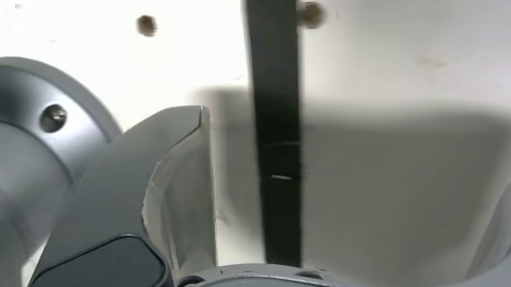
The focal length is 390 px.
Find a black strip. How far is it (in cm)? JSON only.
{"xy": [271, 8], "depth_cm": 13.8}
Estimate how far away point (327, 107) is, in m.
0.152
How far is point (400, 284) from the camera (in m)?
0.190
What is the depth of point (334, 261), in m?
0.195
